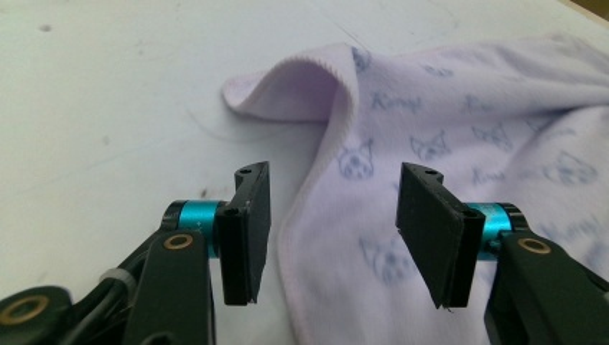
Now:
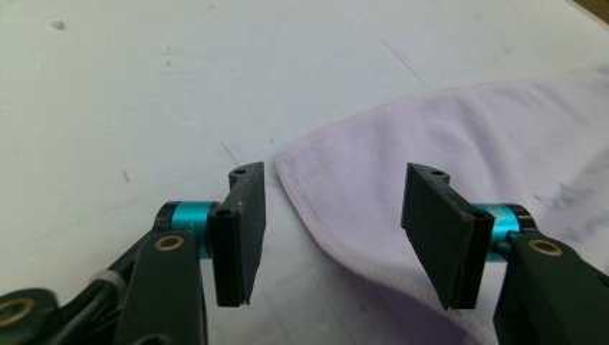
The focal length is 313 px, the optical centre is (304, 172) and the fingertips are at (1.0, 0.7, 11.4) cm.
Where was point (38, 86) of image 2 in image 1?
[29, 77]
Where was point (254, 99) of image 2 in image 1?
[217, 76]
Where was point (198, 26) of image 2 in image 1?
[167, 21]
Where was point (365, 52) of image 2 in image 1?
[319, 33]
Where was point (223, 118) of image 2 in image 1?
[189, 92]
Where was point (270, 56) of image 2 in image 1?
[231, 41]
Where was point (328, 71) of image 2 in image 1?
[283, 50]
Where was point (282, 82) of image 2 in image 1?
[241, 61]
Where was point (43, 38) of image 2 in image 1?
[32, 39]
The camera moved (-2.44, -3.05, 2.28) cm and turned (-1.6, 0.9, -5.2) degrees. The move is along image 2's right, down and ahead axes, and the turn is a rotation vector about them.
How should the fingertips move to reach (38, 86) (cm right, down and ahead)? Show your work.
In image 1: (29, 77)
Lens distortion: small
Without the rotation = (29, 77) rotated by (1.6, -0.9, 5.2) degrees = (28, 41)
Disparity in y = 41 − 86 = -45 px
Pixels from centre = 41 − 172 = -131 px
Depth = (focal length × move down − pixels from centre × move ahead) ÷ disparity = (313 × (-3.05) − (-131) × 2.28) ÷ (-45) = (-954.65 − (-298.68)) ÷ (-45) = -655.97 ÷ (-45) = 14.6 cm
Right of the camera ≈ -12.6 cm
Down from the camera ≈ -4.0 cm
Offset = (right, down, depth) − fingertips = (-12.6, -4.0, 14.6) − (1.0, 0.7, 11.4) = (-13.6, -4.7, 3.2) cm
Between the fingers? no
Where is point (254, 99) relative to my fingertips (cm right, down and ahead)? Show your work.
In image 1: (217, 76)
Lens distortion: small
Without the rotation = (217, 76) rotated by (1.6, -0.9, 5.2) degrees = (220, 58)
Disparity in y = 58 − 99 = -41 px
Pixels from centre = 58 − 172 = -114 px
Depth = (focal length × move down − pixels from centre × move ahead) ÷ disparity = (313 × (-3.05) − (-114) × 2.28) ÷ (-41) = (-954.65 − (-259.92)) ÷ (-41) = -694.73 ÷ (-41) = 16.9 cm
Right of the camera = (x − centre x) × depth ÷ focal length = (254 − 304) × 16.9 ÷ 313 = -2.7 cm
Down from the camera = (y − centre y) × depth ÷ focal length = (99 − 172) × 16.9 ÷ 313 = -3.9 cm
Offset = (right, down, depth) − fingertips = (-2.7, -3.9, 16.9) − (1.0, 0.7, 11.4) = (-3.7, -4.6, 5.5) cm
Between the fingers? no
